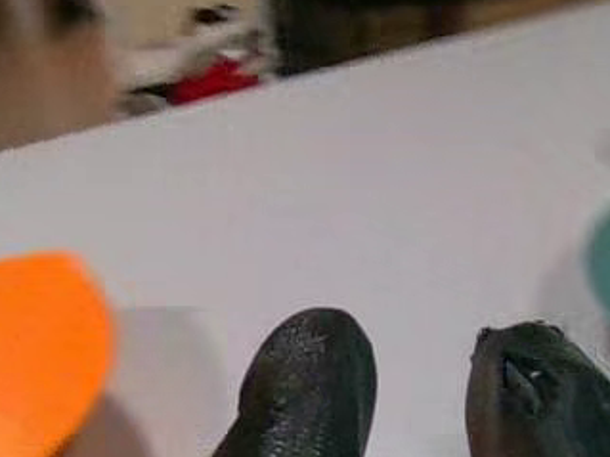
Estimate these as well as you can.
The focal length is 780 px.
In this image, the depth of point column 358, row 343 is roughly 9 centimeters.
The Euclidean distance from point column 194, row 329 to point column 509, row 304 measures 15 centimeters.
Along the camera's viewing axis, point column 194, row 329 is 38 centimeters out.
